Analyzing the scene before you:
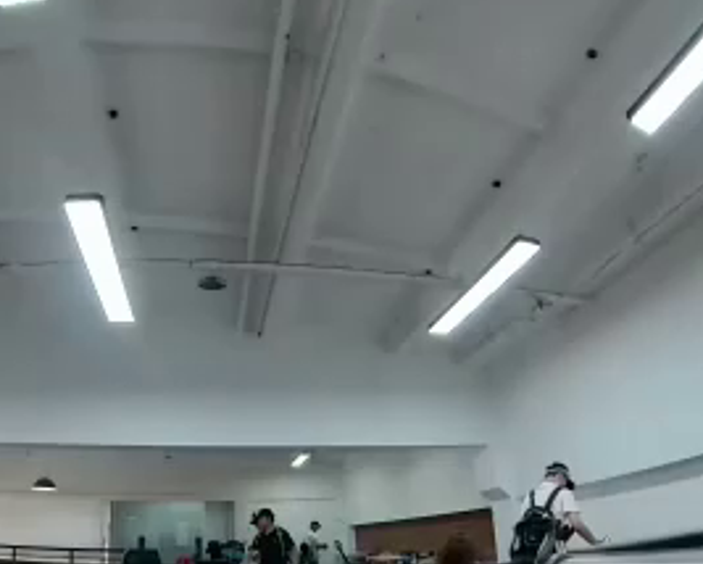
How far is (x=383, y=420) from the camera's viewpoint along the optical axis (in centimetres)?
424.2

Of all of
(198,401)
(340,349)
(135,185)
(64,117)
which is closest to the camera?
(64,117)

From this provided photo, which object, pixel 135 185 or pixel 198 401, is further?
pixel 198 401

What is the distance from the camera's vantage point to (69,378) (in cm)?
331.5

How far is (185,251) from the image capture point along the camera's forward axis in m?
3.420

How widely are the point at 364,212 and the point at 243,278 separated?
4.164 ft

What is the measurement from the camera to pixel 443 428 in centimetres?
446.6

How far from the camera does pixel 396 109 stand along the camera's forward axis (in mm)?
2677

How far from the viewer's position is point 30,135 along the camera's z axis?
7.570ft

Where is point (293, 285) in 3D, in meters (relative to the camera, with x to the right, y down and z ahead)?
(-0.522, 0.024, 3.680)

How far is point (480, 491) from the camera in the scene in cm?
443.4

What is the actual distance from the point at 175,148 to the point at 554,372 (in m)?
4.161

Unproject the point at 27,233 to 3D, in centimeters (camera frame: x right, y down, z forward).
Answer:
(-272.8, -62.3, 290.1)

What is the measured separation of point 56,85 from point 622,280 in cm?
476.0

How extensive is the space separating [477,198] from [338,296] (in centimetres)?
161.8

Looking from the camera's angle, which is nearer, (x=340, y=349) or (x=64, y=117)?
(x=64, y=117)

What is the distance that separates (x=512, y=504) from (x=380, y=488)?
5.729ft

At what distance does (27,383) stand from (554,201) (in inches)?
199.86

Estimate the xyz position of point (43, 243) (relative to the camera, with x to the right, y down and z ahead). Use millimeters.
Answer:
(-2663, -523, 3023)

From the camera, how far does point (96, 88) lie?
2.222 m

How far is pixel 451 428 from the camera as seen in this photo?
4507mm

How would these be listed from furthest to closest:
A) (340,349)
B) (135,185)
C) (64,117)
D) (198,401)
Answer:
1. (340,349)
2. (198,401)
3. (135,185)
4. (64,117)

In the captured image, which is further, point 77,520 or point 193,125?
point 77,520
